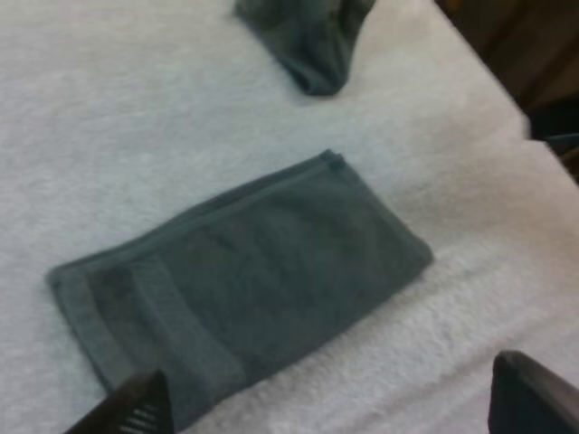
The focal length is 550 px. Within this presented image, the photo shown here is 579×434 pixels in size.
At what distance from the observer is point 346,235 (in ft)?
1.389

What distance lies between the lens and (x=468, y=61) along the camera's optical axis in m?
0.612

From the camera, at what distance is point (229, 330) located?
1.143 ft

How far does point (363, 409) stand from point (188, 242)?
15.8cm

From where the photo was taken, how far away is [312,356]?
361mm

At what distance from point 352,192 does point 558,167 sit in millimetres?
256

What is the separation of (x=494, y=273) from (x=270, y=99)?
0.239m

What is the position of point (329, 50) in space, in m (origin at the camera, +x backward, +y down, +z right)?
(-0.502, -0.160, 0.026)

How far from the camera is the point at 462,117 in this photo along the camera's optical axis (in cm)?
55.7

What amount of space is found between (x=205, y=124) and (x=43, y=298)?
0.595ft

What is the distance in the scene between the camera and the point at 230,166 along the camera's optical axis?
41.9 centimetres

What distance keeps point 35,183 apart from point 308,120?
222mm

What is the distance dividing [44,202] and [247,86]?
197 mm

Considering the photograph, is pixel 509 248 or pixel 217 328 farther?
pixel 509 248

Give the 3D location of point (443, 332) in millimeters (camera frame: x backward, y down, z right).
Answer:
(-410, 79, 106)

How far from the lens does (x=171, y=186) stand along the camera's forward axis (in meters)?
0.391

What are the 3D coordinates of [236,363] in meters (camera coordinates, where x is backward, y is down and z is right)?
(-0.339, 0.084, -0.040)

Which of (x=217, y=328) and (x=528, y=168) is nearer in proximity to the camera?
(x=217, y=328)

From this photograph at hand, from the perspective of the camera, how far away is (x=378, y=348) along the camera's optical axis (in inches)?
15.07

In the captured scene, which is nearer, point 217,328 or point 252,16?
point 217,328

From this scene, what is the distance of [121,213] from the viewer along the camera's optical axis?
36.6cm
